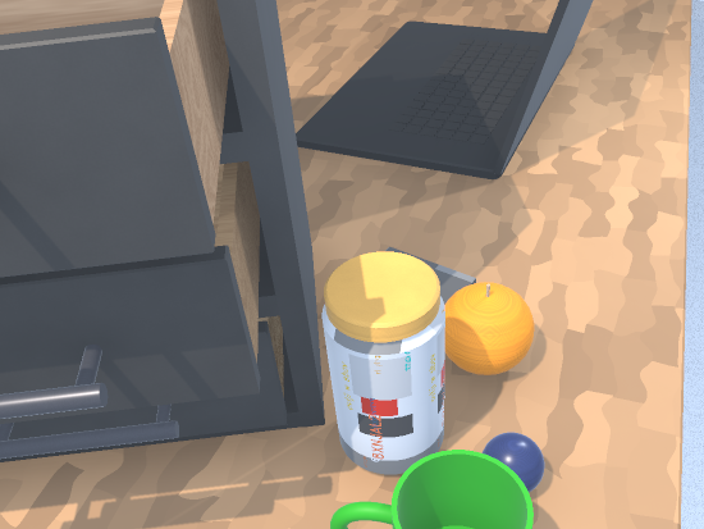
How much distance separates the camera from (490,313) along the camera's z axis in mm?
502

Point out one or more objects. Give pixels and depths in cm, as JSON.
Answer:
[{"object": "laptop", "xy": [458, 85], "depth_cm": 89.4}, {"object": "jar", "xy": [387, 359], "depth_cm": 40.1}]

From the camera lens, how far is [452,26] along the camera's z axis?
3.420ft

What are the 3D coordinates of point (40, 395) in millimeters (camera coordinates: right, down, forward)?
(-138, 58, 315)

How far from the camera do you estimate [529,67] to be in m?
0.917

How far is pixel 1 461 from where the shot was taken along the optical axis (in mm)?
510

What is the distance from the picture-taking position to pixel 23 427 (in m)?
0.472

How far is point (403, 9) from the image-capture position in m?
1.142

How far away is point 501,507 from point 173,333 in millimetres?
211

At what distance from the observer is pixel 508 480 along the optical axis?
0.384 metres

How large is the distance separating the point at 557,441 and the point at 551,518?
0.061 metres

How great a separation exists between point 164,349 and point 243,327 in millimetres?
41

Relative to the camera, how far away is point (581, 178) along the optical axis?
736mm

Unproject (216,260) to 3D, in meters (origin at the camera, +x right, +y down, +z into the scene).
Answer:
(-0.059, -0.002, 0.318)
